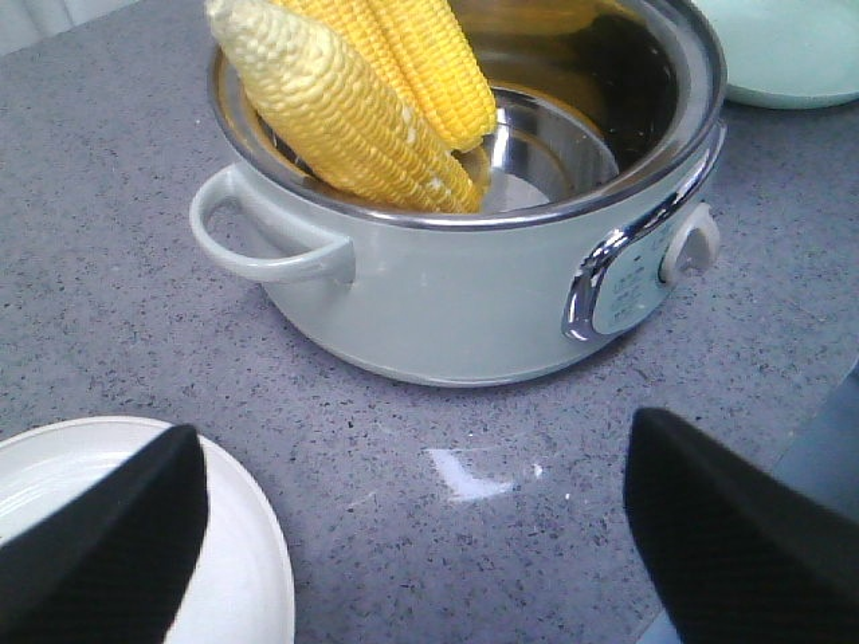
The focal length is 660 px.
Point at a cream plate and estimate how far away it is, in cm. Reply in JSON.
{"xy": [239, 600], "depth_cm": 28.0}
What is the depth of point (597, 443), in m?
0.332
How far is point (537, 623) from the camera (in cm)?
28.1
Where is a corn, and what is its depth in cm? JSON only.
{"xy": [312, 86], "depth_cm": 22.0}
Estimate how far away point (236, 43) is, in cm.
20.6
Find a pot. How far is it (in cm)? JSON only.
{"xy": [502, 294], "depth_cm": 27.0}
